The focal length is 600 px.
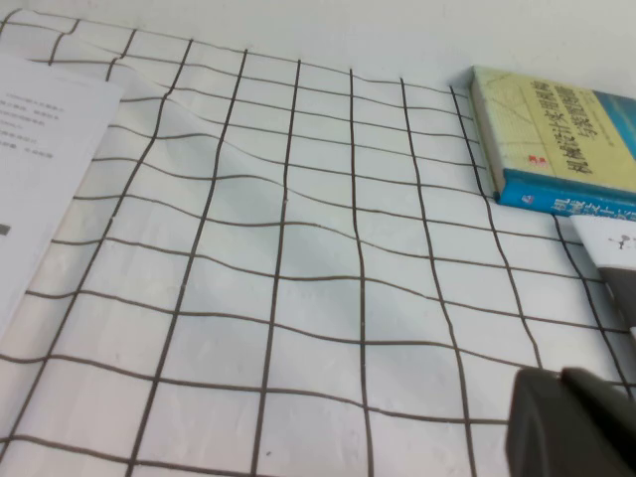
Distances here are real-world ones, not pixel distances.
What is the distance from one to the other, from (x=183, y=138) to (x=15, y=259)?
0.146 meters

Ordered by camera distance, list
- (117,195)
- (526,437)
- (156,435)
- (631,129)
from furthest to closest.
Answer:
(631,129)
(117,195)
(156,435)
(526,437)

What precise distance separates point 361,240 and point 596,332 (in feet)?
0.486

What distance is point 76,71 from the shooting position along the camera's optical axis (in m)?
0.437

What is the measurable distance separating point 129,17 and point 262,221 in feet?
0.851

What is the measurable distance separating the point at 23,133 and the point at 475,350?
11.56 inches

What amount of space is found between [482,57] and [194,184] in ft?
1.041

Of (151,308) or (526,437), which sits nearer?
(526,437)

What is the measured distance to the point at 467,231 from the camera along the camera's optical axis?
0.401 m

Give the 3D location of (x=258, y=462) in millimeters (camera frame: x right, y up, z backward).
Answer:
(-24, -87, -249)

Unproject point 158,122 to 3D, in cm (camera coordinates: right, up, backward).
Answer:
(-10.7, 8.8, -41.3)

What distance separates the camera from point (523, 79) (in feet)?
1.827

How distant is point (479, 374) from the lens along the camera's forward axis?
31.2 cm

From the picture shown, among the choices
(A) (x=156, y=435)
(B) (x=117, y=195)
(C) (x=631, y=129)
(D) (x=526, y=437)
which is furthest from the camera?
(C) (x=631, y=129)

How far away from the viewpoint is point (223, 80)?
1.553 ft

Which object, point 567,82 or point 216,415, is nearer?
point 216,415

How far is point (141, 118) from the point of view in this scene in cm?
41.2

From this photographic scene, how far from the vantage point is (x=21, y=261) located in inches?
11.67

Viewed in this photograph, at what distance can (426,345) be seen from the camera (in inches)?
12.52

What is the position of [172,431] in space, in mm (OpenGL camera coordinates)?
(-59, -74, -250)

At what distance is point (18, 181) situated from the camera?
33.6 cm

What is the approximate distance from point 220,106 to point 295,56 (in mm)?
118

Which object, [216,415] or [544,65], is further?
[544,65]
